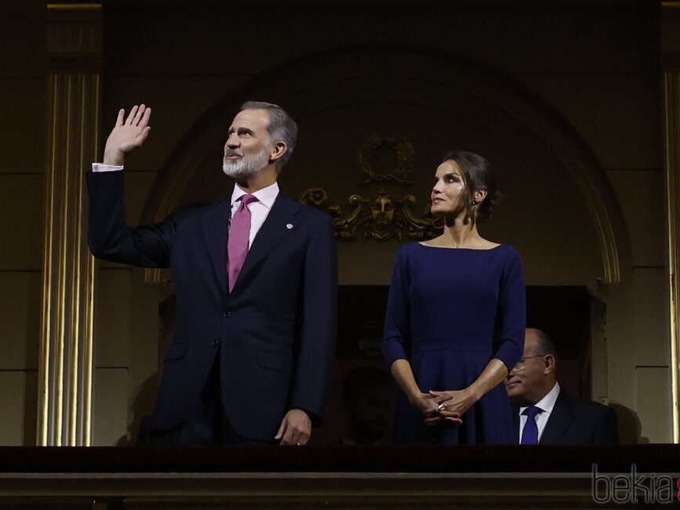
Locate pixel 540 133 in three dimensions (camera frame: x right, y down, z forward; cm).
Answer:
(85, -52, 1235)

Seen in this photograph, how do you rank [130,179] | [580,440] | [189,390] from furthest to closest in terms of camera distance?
[130,179], [580,440], [189,390]

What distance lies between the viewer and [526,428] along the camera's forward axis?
10311 millimetres

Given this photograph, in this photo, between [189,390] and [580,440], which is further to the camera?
[580,440]

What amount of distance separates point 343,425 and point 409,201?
0.99 meters

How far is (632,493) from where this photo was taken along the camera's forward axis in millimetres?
6428

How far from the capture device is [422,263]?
27.9 feet

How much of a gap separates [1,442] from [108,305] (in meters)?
0.75

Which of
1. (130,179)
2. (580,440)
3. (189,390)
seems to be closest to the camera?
(189,390)

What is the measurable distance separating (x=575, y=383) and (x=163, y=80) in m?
2.19

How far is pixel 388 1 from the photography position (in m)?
12.2

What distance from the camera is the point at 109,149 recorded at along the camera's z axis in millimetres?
8150

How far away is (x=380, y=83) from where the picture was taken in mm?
12492

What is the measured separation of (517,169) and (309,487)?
607 centimetres

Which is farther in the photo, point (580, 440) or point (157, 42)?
point (157, 42)

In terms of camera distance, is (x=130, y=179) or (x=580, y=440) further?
(x=130, y=179)

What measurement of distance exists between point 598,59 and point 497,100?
0.46 metres

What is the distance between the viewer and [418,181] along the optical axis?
12.4 meters

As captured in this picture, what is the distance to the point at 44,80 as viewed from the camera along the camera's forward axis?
489 inches

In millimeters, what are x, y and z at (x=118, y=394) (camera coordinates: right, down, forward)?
(-895, 567, 11768)

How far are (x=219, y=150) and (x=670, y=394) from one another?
87.5 inches

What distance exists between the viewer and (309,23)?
12375 mm

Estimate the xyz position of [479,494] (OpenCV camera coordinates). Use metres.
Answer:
(0.31, 0.54, 6.49)
